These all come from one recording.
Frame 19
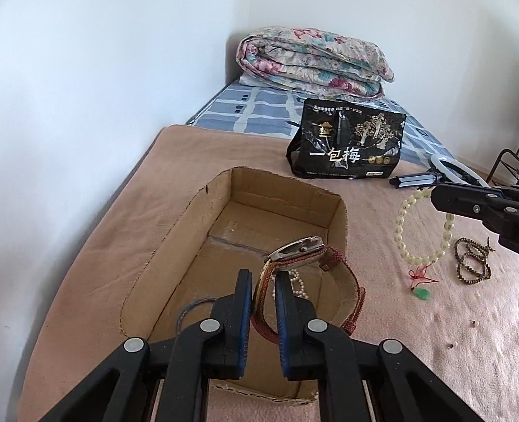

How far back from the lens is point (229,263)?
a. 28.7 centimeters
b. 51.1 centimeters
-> a
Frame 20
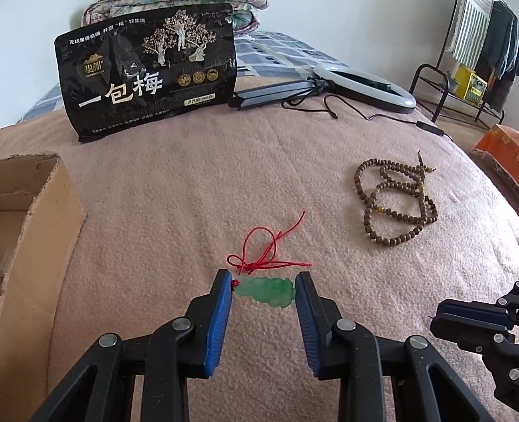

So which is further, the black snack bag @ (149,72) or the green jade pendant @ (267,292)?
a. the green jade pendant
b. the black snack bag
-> b
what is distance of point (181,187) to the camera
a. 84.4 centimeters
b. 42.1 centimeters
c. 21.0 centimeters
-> c
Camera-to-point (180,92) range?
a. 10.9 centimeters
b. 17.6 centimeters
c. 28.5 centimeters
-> c
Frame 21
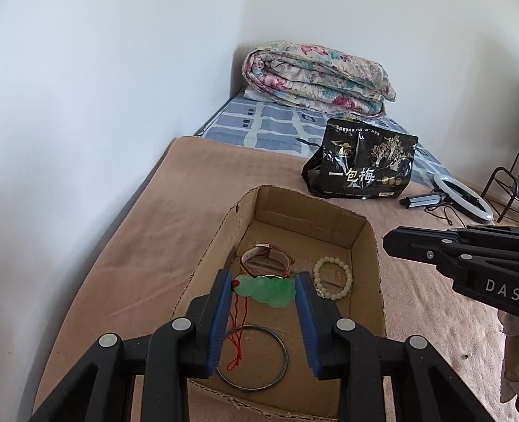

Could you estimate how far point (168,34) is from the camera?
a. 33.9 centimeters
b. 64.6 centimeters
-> a
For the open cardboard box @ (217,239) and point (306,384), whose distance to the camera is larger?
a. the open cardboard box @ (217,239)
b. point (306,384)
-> a
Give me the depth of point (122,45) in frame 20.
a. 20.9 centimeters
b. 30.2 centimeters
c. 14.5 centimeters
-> a
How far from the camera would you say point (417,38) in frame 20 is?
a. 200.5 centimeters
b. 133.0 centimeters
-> b
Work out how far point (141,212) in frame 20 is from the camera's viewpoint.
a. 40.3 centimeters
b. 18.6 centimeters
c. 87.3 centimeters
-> b
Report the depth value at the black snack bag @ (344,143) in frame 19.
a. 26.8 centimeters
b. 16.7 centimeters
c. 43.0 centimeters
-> c
